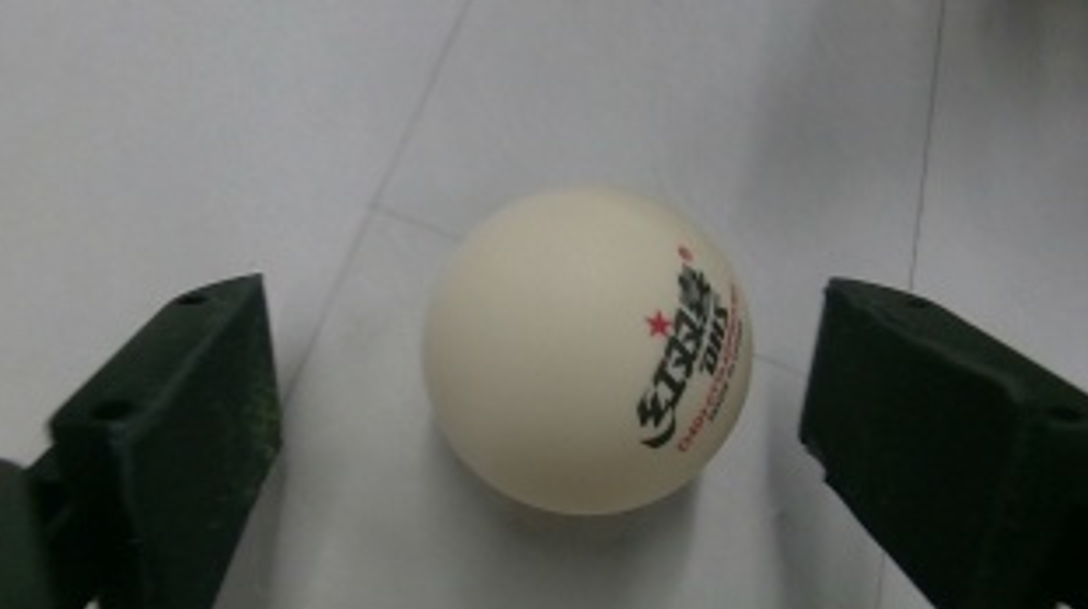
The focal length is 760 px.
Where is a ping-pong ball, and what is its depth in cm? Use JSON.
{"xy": [589, 348], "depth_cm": 7.6}
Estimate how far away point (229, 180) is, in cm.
11.7
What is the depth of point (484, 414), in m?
0.084
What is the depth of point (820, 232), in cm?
13.6
